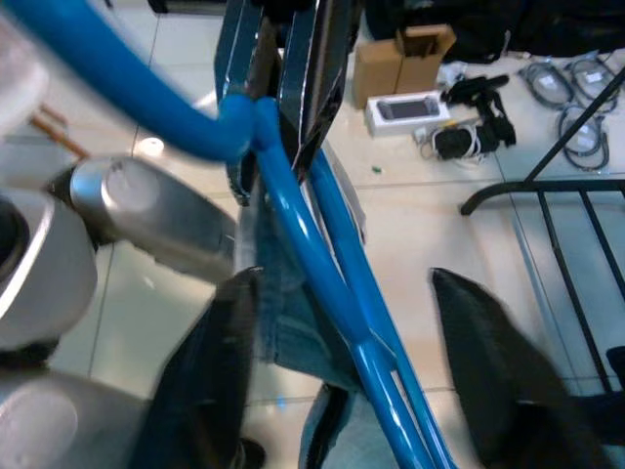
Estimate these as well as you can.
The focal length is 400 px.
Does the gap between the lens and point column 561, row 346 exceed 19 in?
yes

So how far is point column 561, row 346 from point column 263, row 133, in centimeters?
It's about 109 cm.

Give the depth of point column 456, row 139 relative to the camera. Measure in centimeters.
The camera is 119 cm from point column 456, row 139.

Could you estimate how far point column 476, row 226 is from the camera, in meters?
Roughly 1.10 m from the viewpoint.

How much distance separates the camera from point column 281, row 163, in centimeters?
Maybe 10 cm.

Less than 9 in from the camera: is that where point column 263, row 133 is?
yes

